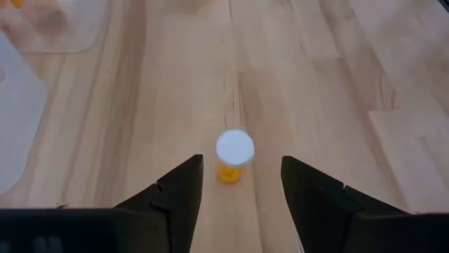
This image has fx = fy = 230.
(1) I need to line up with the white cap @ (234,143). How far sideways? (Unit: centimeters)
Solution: left by 0.4 centimetres
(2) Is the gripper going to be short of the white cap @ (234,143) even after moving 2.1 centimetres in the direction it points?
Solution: yep
